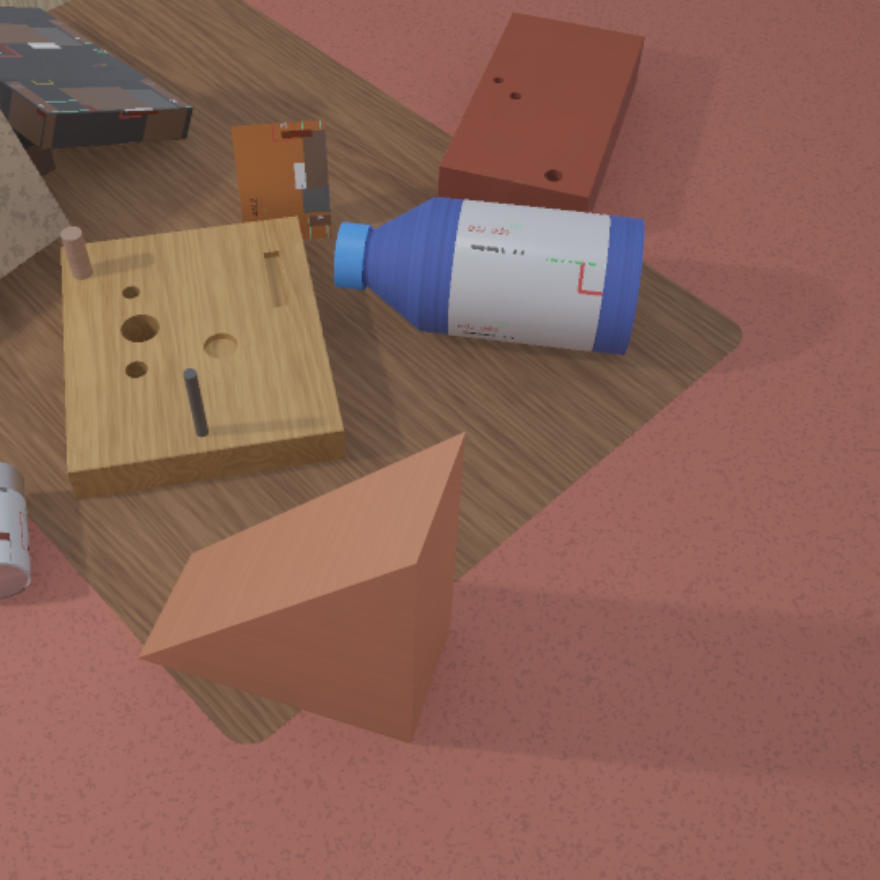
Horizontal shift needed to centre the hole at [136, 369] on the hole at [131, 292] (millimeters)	48 millimetres
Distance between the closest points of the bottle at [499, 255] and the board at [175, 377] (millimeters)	10 millimetres
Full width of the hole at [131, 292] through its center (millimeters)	8 millimetres
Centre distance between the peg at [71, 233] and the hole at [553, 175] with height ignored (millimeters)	233 millimetres
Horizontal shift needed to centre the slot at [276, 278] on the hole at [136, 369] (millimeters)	81 millimetres
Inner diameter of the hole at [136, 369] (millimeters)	10 millimetres
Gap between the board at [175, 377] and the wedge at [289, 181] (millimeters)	4 millimetres
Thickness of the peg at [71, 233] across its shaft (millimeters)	10 millimetres
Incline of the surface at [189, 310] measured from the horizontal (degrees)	0 degrees
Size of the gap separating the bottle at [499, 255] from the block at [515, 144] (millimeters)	28 millimetres
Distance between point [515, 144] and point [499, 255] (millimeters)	113 millimetres
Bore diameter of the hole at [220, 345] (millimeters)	15 millimetres
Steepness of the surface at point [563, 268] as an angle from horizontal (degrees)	37 degrees
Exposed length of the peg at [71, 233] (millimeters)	25 millimetres
